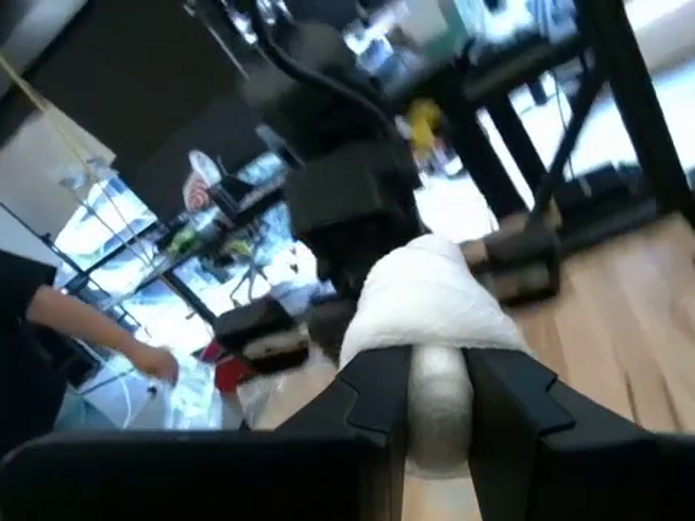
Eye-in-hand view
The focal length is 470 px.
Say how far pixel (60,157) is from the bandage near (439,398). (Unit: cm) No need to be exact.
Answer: 448
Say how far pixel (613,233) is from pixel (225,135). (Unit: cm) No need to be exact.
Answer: 328
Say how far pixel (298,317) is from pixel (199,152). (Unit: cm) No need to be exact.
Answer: 359
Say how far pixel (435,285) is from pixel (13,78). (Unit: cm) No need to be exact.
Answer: 445
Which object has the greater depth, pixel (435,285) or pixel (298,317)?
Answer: pixel (298,317)
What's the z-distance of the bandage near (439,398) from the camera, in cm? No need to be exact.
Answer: 8
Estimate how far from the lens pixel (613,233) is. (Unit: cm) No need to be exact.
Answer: 62
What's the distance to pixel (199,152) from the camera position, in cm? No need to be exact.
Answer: 359
